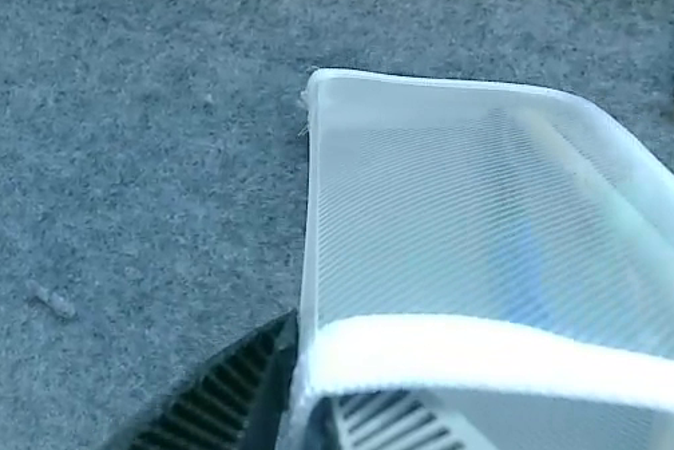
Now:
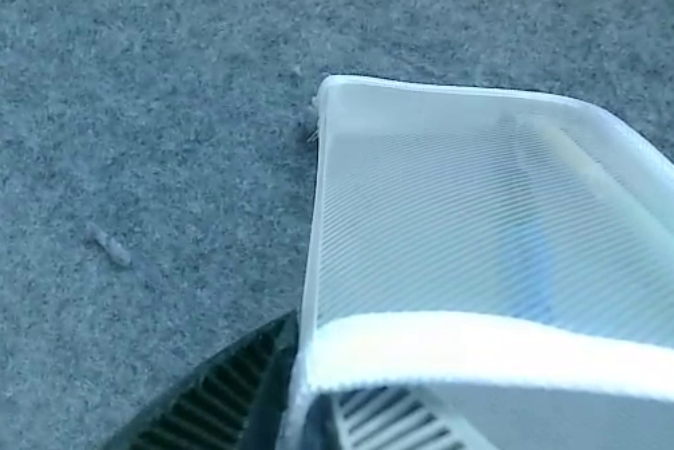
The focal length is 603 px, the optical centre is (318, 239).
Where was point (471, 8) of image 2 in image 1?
[366, 15]
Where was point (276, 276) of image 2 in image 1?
[220, 304]
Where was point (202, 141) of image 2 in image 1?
[128, 183]
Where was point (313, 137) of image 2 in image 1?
[236, 161]
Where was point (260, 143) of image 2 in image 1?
[184, 176]
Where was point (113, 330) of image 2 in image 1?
[68, 383]
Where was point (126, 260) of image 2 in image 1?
[70, 312]
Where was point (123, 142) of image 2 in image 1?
[51, 196]
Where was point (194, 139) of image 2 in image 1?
[120, 183]
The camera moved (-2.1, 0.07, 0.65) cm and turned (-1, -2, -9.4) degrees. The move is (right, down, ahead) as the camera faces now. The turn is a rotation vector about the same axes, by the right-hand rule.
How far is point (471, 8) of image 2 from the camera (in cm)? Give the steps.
In image 1: (366, 15)
Lens distortion: small
With the camera's turn undone = (366, 15) rotated by (1, 2, 9.4) degrees = (425, 15)
Parallax in x = 425 - 471 = -46 px
Pixels from centre = 425 - 318 = 107 px
Depth = (focal length * move right - pixels from centre * move ahead) / parallax = (603 * (-2.1) - 107 * 0.65) / (-46) = (-1266.3 - 69.55) / (-46) = -1335.85 / (-46) = 29.0 cm
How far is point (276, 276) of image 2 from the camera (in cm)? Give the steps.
In image 1: (220, 304)
Lens distortion: small
With the camera's turn undone = (220, 304) rotated by (1, 2, 9.4) degrees = (233, 278)
Parallax in x = 233 - 276 = -43 px
Pixels from centre = 233 - 318 = -85 px
Depth = (focal length * move right - pixels from centre * move ahead) / parallax = (603 * (-2.1) - (-85) * 0.65) / (-43) = (-1266.3 - (-55.25)) / (-43) = -1211.05 / (-43) = 28.2 cm
